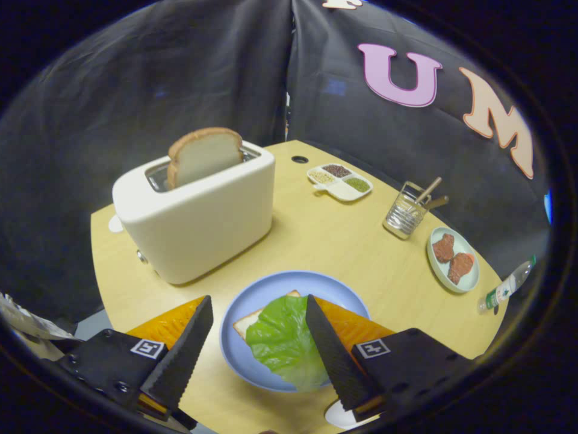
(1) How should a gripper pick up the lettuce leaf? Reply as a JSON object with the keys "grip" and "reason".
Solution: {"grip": "gentle pinch", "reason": "the leaf is soft and tears easily"}
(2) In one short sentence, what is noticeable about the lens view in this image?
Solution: The view is a wide fisheye one, with curved distortion and black corners.
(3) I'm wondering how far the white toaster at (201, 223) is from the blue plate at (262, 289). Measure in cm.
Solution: The actual distance between the blue plate at (262, 289) and the white toaster at (201, 223) is close to 13.4 centimeters.
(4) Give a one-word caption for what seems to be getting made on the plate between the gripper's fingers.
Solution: Sandwich
